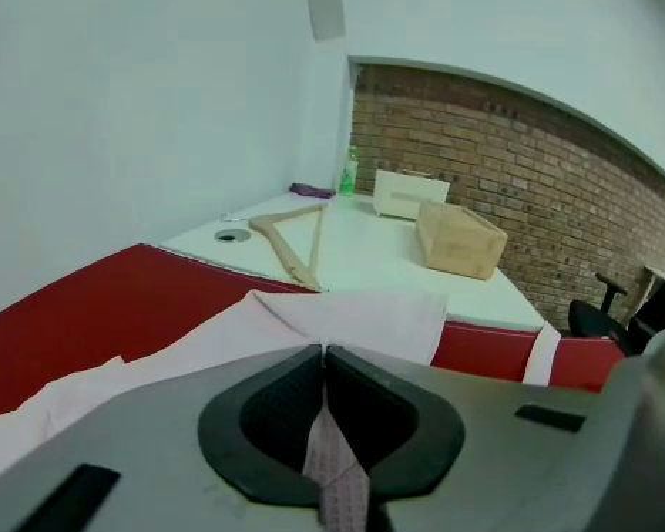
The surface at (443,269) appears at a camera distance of 0.331 m.
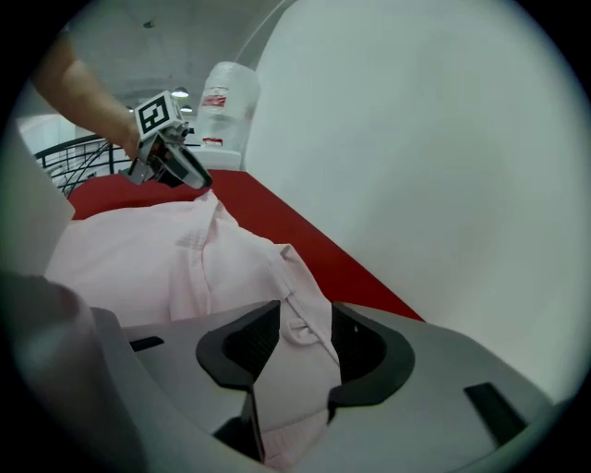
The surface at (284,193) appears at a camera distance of 0.430 m.
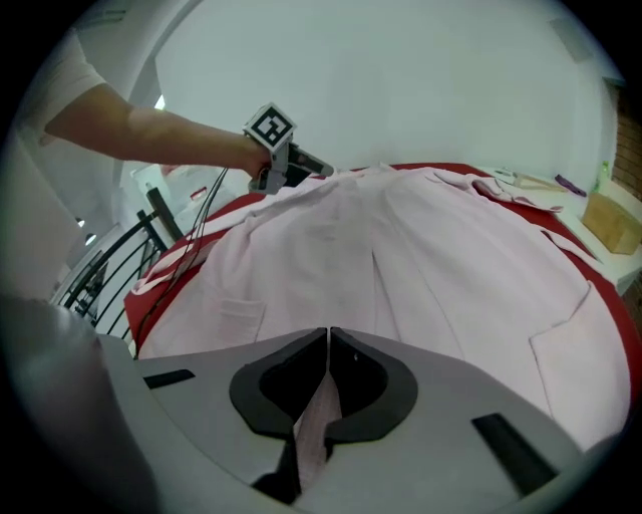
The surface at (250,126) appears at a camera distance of 0.189 m.
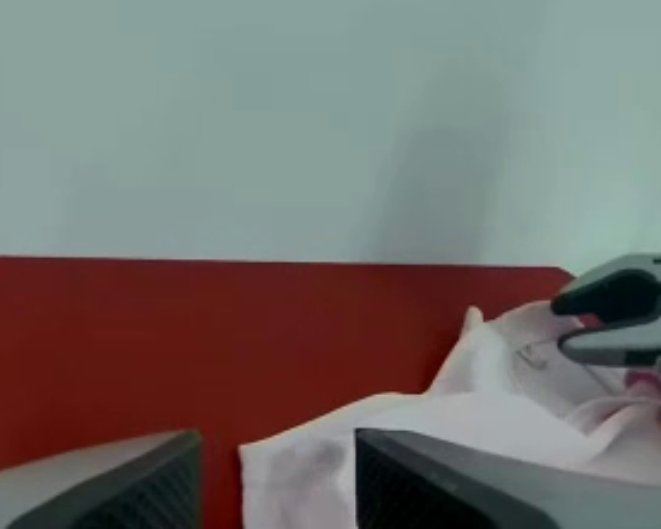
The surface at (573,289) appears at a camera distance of 0.306 m.
